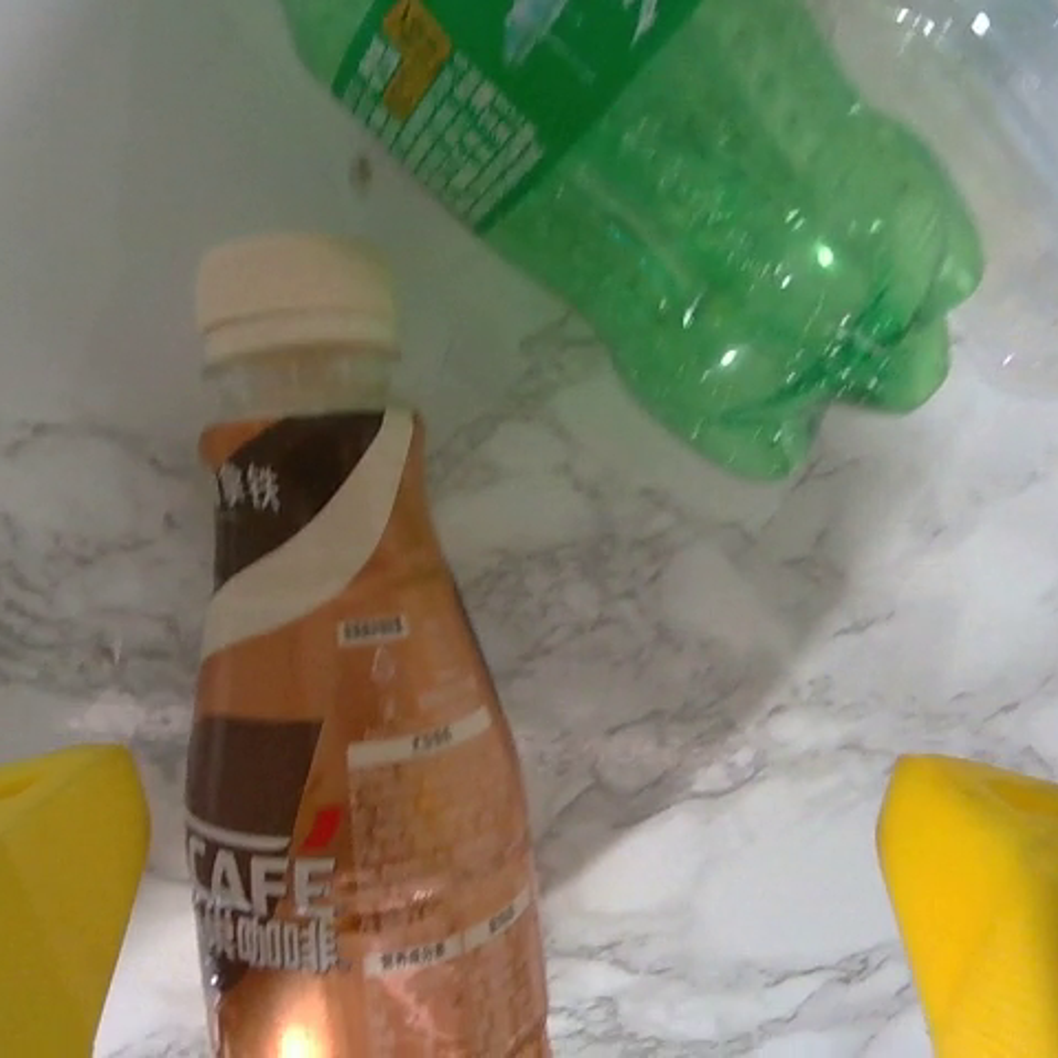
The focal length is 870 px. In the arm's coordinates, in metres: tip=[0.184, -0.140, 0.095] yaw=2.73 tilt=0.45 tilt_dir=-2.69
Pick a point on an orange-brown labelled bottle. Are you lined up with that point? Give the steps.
Orange-brown labelled bottle: at (362, 843)
Spot straight below the gripper: (435, 670)
Gap right in the image ≈ -0.013 m
Gap up in the image ≈ -0.022 m
Image right, in the arm's axes = (cos(yaw), sin(yaw)) = (cos(2.73), sin(2.73)) = (-0.916, 0.400)
Image up, in the arm's axes = (-sin(yaw), cos(yaw)) = (-0.400, -0.916)
Move = gap right × image right + gap up × image up = -0.013 × (-0.916, 0.400) + (-0.022) × (-0.400, -0.916) = (0.021, 0.015) m
New position = tip + move = (0.184, -0.140) + (0.021, 0.015) = (0.205, -0.125) m
Distance to move = √(0.021² + 0.015²) = 0.026 m
Lined up (within 0.02 m)? 0.026 ≥ 0.02, so no
